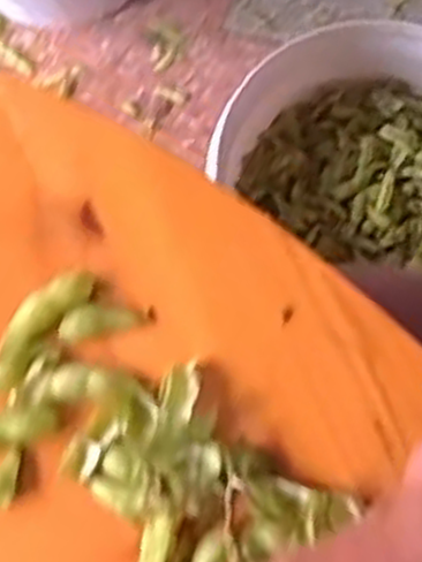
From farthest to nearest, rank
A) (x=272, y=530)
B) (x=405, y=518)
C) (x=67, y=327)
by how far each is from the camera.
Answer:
1. (x=67, y=327)
2. (x=272, y=530)
3. (x=405, y=518)

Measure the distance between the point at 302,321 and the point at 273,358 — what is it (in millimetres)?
18

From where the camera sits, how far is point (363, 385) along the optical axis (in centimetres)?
35.7

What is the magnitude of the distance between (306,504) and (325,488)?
0.038 feet

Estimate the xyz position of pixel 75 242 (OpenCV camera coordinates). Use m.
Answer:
(-0.056, -0.017, 0.379)

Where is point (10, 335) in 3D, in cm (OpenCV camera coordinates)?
(-7.8, 2.0, 36.1)

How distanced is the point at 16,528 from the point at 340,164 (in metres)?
0.599

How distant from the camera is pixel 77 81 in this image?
48.86 inches

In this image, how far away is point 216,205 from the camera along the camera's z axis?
1.235ft

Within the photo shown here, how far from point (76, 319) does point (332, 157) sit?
568 millimetres

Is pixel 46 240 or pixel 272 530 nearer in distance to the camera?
pixel 272 530

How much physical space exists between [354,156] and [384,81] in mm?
103

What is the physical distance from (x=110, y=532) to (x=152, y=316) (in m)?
0.081

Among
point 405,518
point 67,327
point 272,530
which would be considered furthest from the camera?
point 67,327

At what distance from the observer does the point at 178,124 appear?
1219 millimetres

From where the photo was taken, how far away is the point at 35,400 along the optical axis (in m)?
0.357

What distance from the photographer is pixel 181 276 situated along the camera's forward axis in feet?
1.223

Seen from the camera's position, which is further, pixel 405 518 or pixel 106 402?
pixel 106 402

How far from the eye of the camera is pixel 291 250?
14.54 inches

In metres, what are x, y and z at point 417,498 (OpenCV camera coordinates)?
(0.060, 0.062, 0.273)

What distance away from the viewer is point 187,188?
0.379 m

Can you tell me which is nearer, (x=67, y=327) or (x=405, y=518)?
(x=405, y=518)

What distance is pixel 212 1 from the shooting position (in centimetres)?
127.2
